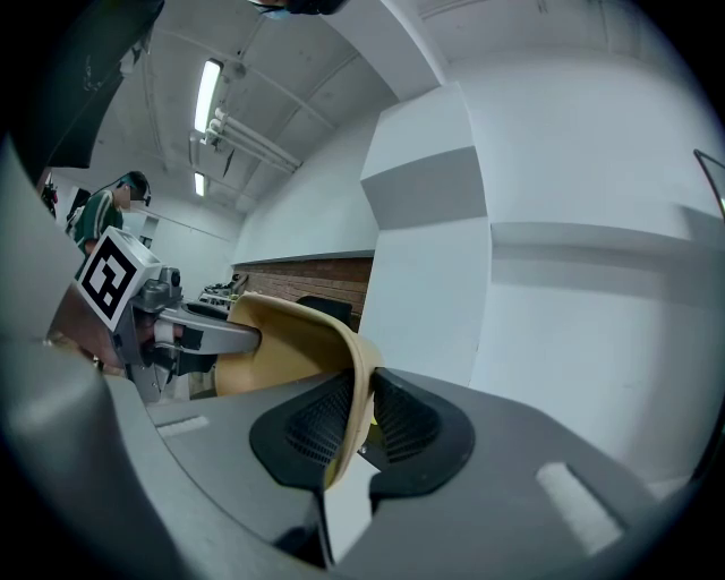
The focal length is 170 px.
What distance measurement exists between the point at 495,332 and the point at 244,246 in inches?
169.51

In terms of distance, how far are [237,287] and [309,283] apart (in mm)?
2508

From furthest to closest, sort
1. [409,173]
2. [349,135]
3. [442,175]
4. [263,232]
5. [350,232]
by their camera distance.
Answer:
[263,232] > [349,135] > [350,232] > [409,173] > [442,175]

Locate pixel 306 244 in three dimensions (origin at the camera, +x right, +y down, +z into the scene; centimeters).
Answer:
(-44.4, -32.1, 121.0)

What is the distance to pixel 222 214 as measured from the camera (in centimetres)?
385.7

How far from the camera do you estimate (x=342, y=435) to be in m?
0.093

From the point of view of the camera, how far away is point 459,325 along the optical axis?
41.9 centimetres

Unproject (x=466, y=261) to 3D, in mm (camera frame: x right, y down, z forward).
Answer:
(285, -74, 440)

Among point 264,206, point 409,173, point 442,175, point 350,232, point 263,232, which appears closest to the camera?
point 442,175

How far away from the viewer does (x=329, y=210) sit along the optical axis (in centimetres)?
111.0

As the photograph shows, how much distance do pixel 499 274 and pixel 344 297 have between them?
79.1 centimetres

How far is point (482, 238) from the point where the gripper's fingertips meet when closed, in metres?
0.500

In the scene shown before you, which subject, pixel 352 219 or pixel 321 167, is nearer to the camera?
pixel 352 219

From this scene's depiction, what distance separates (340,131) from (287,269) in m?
1.627

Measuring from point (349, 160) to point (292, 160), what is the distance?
1.437 m

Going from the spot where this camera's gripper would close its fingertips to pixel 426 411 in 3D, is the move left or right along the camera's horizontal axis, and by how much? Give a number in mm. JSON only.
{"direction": "right", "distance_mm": 34}

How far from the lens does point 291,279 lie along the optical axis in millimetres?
1566

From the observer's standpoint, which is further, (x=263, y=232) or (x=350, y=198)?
(x=263, y=232)

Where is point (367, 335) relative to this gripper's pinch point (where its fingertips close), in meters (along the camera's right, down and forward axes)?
(0.013, 0.127, 0.506)

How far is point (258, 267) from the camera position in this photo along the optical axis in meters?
2.552

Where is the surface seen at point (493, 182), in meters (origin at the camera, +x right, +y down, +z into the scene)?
(0.416, -0.341, 0.427)

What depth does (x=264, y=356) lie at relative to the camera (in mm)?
151

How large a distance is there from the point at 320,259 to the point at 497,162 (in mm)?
1207

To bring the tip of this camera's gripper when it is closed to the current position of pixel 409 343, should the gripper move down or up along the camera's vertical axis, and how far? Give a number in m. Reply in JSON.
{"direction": "down", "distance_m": 0.122}

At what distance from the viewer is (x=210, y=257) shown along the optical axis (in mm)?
3741

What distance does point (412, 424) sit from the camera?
0.072 metres

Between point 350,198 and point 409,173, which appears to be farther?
point 350,198
